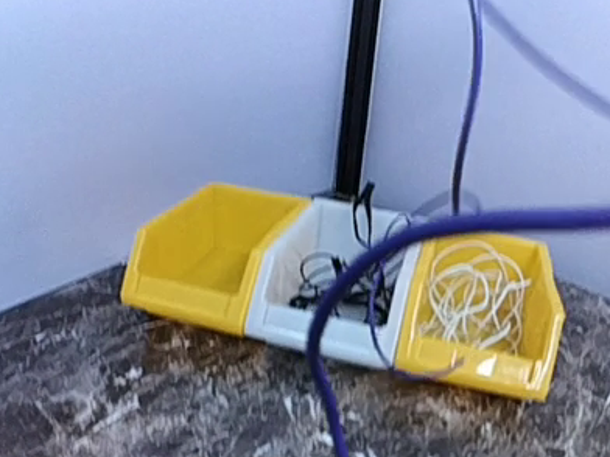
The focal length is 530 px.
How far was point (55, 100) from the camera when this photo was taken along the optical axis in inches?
19.25

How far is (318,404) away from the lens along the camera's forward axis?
38.3 centimetres

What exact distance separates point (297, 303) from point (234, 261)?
12.3 cm

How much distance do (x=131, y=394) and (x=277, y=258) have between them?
162 mm

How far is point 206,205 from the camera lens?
565 mm

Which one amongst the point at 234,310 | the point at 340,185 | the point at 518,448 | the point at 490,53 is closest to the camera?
the point at 518,448

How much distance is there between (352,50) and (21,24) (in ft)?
1.627

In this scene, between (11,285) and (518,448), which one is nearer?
(518,448)

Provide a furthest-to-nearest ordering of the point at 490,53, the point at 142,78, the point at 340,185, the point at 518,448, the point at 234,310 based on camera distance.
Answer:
1. the point at 340,185
2. the point at 490,53
3. the point at 142,78
4. the point at 234,310
5. the point at 518,448

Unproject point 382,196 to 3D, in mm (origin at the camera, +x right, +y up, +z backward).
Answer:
(123, 52, -855)

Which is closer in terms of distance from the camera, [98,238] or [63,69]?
[63,69]

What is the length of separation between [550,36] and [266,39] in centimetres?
36.2

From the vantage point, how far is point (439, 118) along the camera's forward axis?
74.8cm

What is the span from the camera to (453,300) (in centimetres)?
46.5

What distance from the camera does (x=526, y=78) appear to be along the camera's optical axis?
639 millimetres

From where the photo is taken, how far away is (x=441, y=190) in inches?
30.55

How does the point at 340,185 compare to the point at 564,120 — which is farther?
the point at 340,185

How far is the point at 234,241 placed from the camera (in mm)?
593

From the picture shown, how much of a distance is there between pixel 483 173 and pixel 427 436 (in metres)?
0.460

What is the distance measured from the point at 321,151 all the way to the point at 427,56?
217mm

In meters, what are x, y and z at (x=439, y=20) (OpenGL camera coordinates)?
(0.184, 0.299, -0.706)

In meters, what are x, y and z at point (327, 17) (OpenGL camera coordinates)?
(0.027, 0.305, -0.734)

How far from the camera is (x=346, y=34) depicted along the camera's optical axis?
77.9cm
